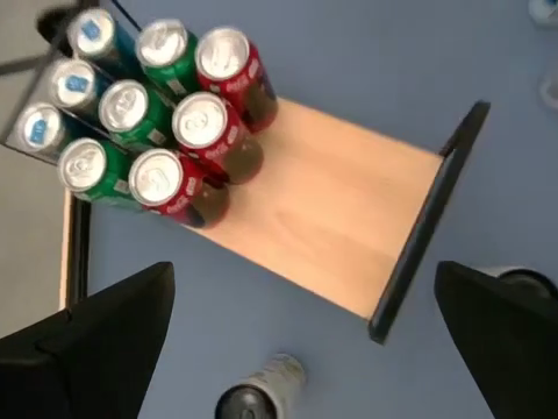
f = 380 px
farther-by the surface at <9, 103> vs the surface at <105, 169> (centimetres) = 119.6
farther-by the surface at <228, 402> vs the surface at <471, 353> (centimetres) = 21.8
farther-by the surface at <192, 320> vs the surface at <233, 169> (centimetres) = 6.8
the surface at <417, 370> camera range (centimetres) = 42.0
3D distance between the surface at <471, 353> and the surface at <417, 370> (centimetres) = 37.5
